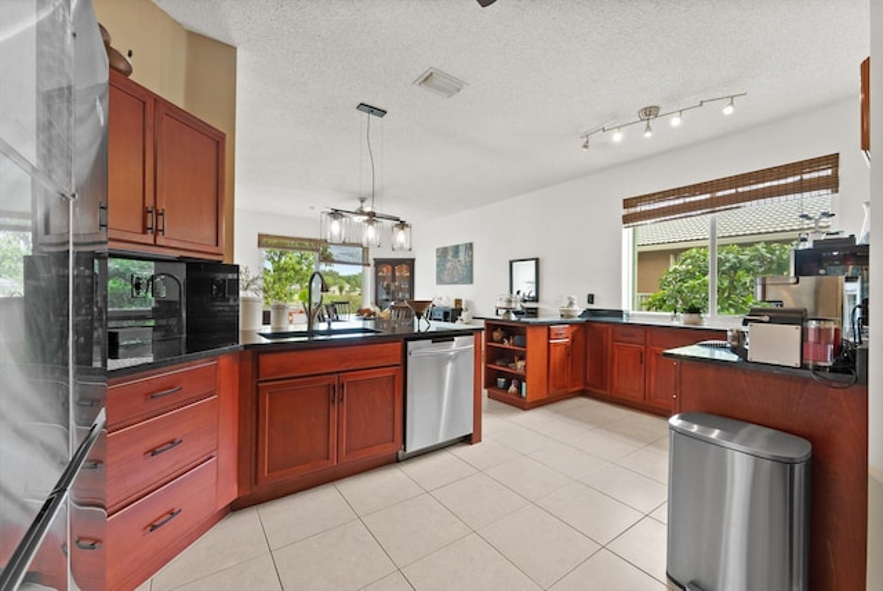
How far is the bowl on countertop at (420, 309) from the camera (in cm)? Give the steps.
Endpoints: (405, 301), (432, 301)
Actual size ≈ 21.6 cm
Apparent size = 432 − 405 = 27 px
Focal length ≈ 350 px
Distance = focal length × actual size ÷ apparent size = 350 × 21.6 ÷ 27 = 280.0 cm
